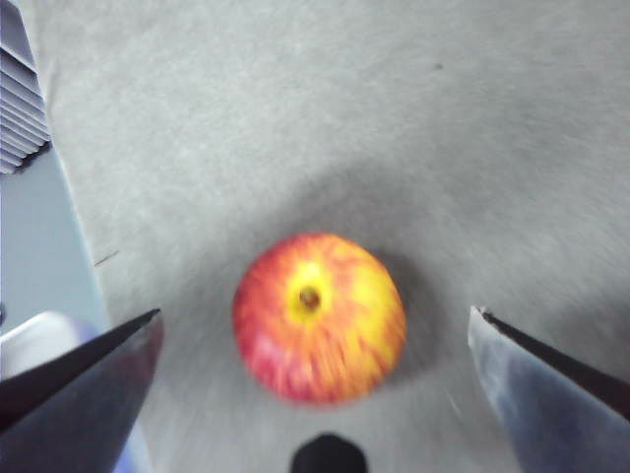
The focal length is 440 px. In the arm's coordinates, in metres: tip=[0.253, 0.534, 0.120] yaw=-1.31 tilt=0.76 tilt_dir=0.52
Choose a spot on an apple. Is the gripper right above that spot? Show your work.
Apple: at (319, 317)
Where the gripper would land: (346, 338)
Gap right in the image ≈ -0.010 m
Gap up in the image ≈ 0.008 m
Image right, in the arm's axes = (cos(yaw), sin(yaw)) = (cos(-1.31), sin(-1.31)) = (0.258, -0.966)
Image up, in the arm's axes = (-sin(yaw), cos(yaw)) = (0.966, 0.258)
Move = gap right × image right + gap up × image up = -0.010 × (0.258, -0.966) + 0.008 × (0.966, 0.258) = (0.005, 0.012) m
Target = tip + move = (0.253, 0.534) + (0.005, 0.012) = (0.258, 0.546) m
Distance to move = √(0.005² + 0.012²) = 0.013 m
Lined up (within 0.02 m)? 0.013 < 0.02, so yes
